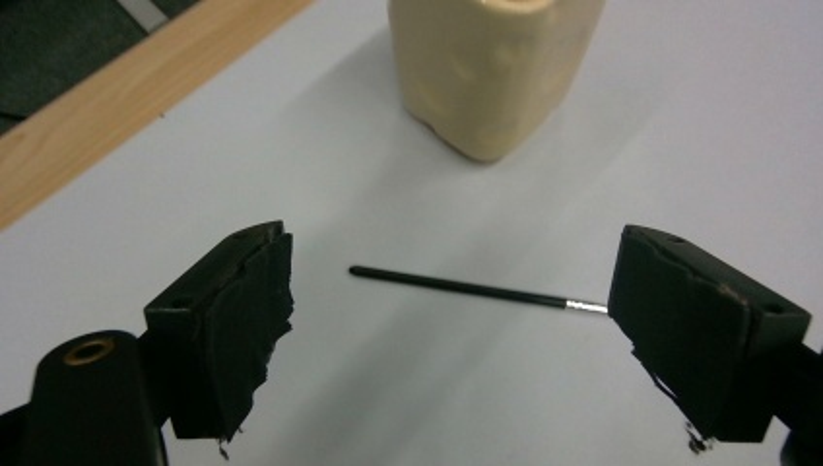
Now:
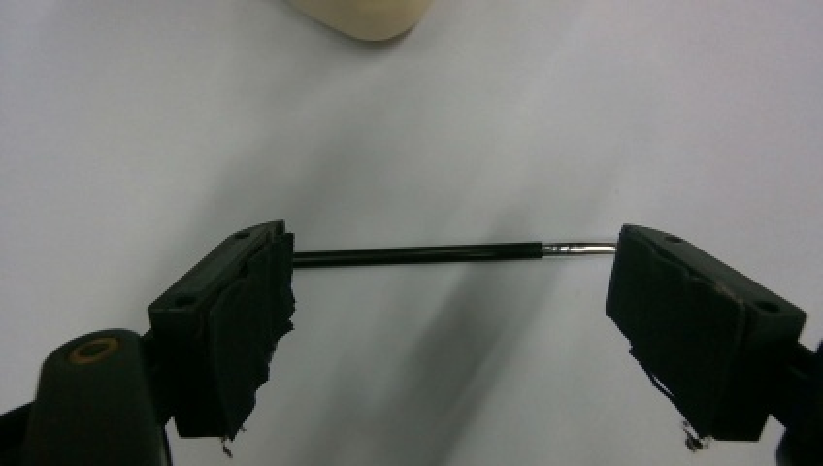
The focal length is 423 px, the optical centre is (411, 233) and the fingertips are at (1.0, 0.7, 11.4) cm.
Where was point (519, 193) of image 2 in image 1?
[557, 265]
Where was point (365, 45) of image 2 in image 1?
[472, 164]
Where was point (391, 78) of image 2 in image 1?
[484, 183]
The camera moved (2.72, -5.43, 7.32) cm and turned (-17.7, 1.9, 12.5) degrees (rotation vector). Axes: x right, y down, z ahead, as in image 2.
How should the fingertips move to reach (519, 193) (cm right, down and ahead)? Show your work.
In image 1: (557, 265)
Lens distortion: small
Without the rotation = (557, 265) rotated by (17.7, -1.9, -12.5) degrees = (535, 102)
Parallax in y = 102 − 193 = -91 px
Pixels from centre = 102 − 233 = -131 px
Depth = (focal length × move down − pixels from centre × move ahead) / parallax = (423 × (-5.43) − (-131) × 7.32) / (-91) = (-2296.89 − (-958.92)) / (-91) = -1337.97 / (-91) = 14.7 cm
Right of the camera = (x − centre x) × depth / focal length = (519 − 411) × 14.7 / 423 = 3.8 cm
Down from the camera = (y − centre y) × depth / focal length = (193 − 233) × 14.7 / 423 = -1.4 cm
Offset = (right, down, depth) − fingertips = (3.8, -1.4, 14.7) − (1.0, 0.7, 11.4) = (2.8, -2.1, 3.3) cm
Between the fingers? no
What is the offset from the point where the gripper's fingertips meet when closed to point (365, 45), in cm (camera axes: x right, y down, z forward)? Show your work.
In image 1: (472, 164)
Lens distortion: small
Without the rotation = (472, 164) rotated by (17.7, -1.9, -12.5) degrees = (430, 8)
Parallax in x = 430 − 365 = 65 px
Pixels from centre = 430 − 411 = 19 px
Depth = (focal length × move right − pixels from centre × move ahead) / parallax = (423 × 2.72 − 19 × 7.32) / 65 = (1150.56 − 139.08) / 65 = 1011.48 / 65 = 15.6 cm
Right of the camera = (x − centre x) × depth / focal length = (365 − 411) × 15.6 / 423 = -1.7 cm
Down from the camera = (y − centre y) × depth / focal length = (45 − 233) × 15.6 / 423 = -6.9 cm
Offset = (right, down, depth) − fingertips = (-1.7, -6.9, 15.6) − (1.0, 0.7, 11.4) = (-2.7, -7.6, 4.2) cm
Between the fingers? no
